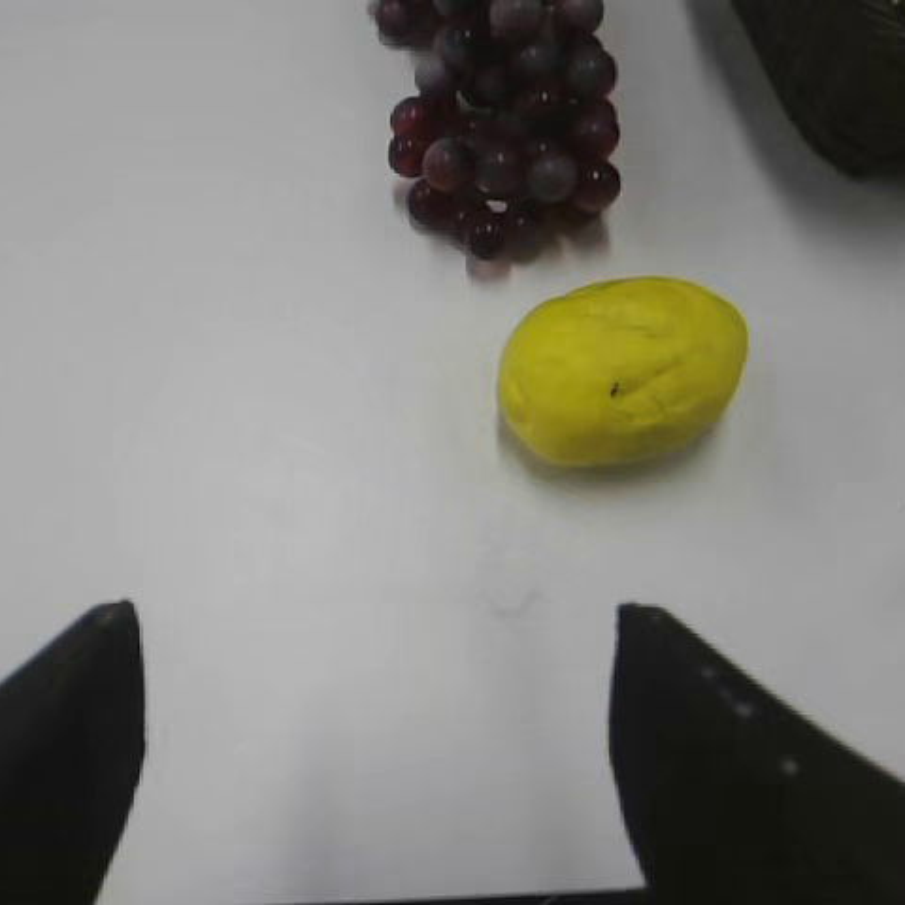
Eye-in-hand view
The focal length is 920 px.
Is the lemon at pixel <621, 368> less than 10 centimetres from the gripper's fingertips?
No.
